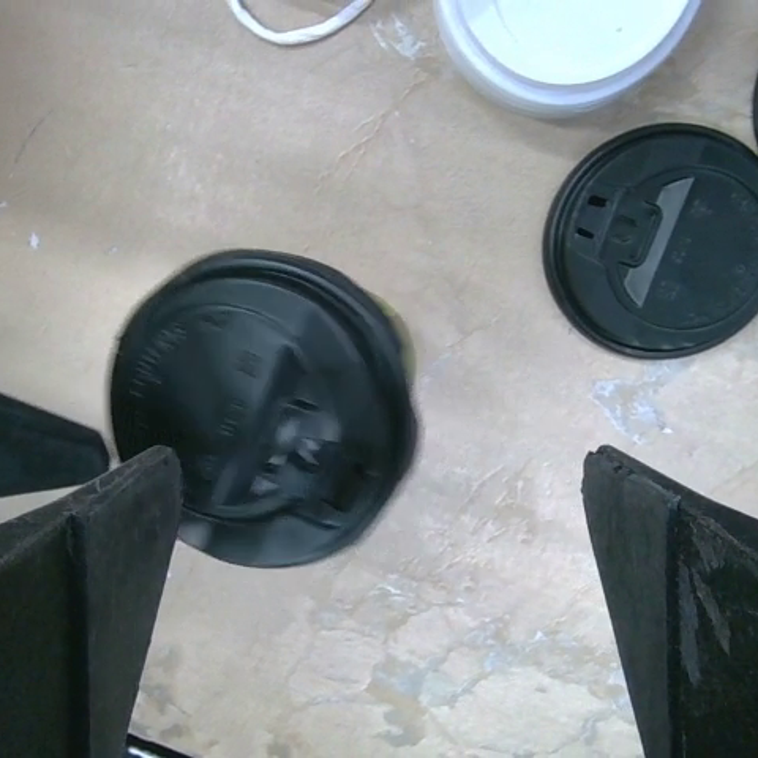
Input: How far away is the black lid at pixel (667, 220) from the hand's fingertips?
A) 16.7 cm
B) 11.4 cm
Output: A)
Input: How far does the arm still need to advance before the fingertips are even with the white-lidded cup?
A) 14.3 cm
B) 7.0 cm
C) 58.9 cm
D) 29.0 cm
Output: A)
Input: What's the horizontal offset of the white-lidded cup from the tool tip in this view?
A) left by 5.4 cm
B) right by 5.4 cm
Output: B)
